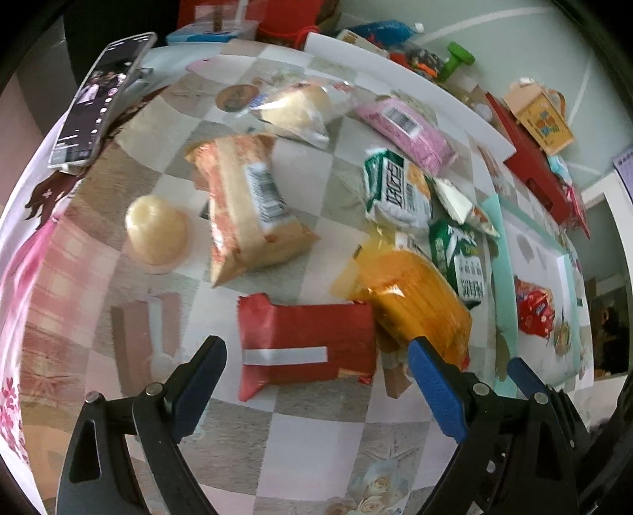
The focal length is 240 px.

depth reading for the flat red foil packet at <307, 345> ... 120 millimeters
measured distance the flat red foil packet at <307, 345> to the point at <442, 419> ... 74 millimeters
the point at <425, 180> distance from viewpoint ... 182 millimeters
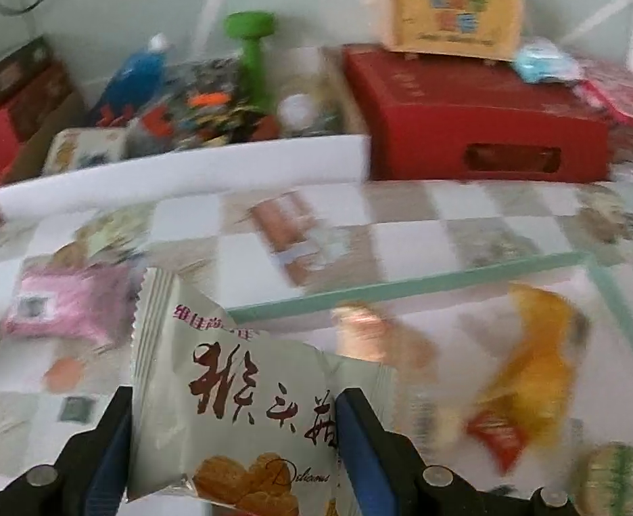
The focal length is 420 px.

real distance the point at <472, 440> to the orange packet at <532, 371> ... 52 millimeters
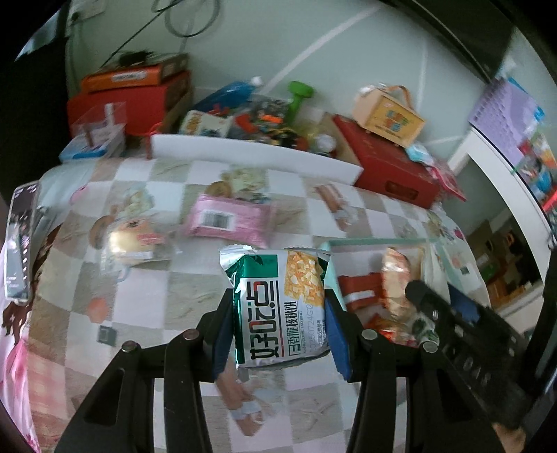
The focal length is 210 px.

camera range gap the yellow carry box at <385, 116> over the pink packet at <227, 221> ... 253 millimeters
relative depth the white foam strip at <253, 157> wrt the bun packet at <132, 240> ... 178 millimeters
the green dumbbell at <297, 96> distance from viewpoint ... 495 millimeters
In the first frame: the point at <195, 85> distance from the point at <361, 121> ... 180 millimeters
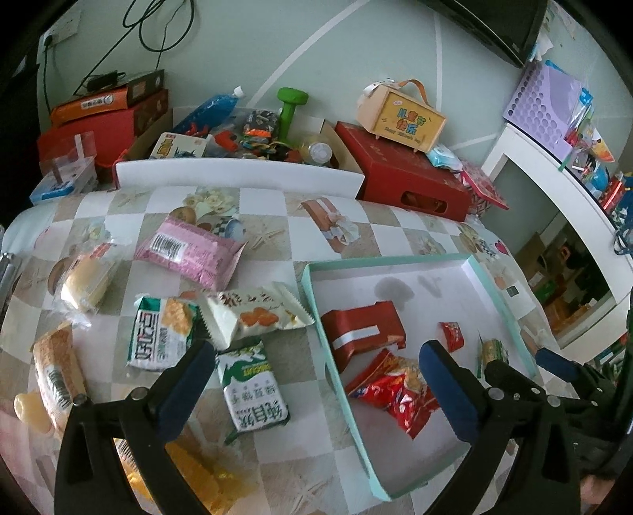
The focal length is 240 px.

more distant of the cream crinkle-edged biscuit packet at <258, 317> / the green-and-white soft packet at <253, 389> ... the cream crinkle-edged biscuit packet
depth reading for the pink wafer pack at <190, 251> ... 204 millimeters
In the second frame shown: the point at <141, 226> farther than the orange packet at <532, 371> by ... 128 millimeters
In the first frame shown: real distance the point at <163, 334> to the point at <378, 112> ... 258 millimeters
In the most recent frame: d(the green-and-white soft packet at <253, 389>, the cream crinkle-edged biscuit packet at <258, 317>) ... 57 millimeters
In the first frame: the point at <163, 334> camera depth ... 123 millimeters
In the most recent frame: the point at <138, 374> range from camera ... 152 millimeters
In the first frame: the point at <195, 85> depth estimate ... 170 millimeters
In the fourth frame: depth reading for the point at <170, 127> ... 445 millimeters
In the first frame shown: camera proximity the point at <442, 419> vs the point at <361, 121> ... the point at <442, 419>
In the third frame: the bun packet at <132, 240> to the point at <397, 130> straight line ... 715 millimeters
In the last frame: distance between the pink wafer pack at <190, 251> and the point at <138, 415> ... 176 millimeters
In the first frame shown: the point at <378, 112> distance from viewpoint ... 195 millimeters
